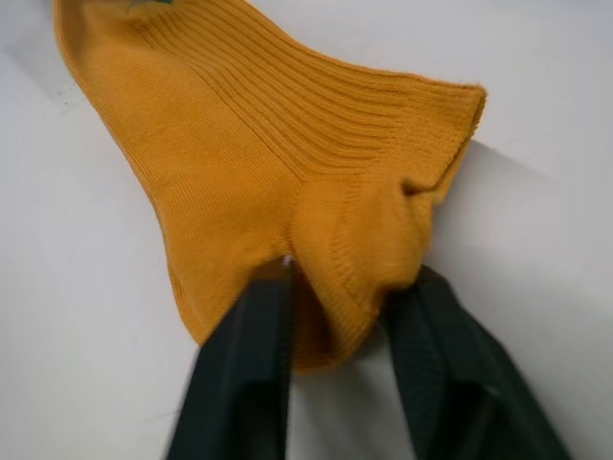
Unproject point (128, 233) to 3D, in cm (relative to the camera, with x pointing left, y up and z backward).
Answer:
(5.9, 0.0, -12.5)

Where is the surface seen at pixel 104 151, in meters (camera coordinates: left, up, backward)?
(0.080, 0.032, -0.149)

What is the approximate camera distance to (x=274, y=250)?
101 mm

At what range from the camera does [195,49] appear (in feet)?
0.520

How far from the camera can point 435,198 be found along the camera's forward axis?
0.090 m

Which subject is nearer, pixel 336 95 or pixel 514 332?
pixel 514 332

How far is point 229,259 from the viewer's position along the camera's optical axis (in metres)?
0.101

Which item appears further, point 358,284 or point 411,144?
point 411,144

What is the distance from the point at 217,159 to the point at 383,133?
55 millimetres

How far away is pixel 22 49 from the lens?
20.2cm

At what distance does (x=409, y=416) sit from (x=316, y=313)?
2.9 cm

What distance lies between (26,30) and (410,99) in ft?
0.751

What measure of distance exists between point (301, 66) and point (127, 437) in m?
0.128

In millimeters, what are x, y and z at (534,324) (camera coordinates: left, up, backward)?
(-54, -22, -87)

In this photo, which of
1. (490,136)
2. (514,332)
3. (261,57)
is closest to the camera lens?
(514,332)

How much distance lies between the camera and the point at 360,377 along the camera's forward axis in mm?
88

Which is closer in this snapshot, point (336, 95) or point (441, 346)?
point (441, 346)

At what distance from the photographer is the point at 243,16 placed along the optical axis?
0.515 feet

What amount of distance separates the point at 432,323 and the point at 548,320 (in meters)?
0.041

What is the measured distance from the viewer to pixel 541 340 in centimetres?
8.5

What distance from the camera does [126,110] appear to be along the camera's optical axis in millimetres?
146

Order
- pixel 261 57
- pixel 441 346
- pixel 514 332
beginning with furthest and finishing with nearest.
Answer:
pixel 261 57 → pixel 514 332 → pixel 441 346

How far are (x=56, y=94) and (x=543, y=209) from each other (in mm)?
208
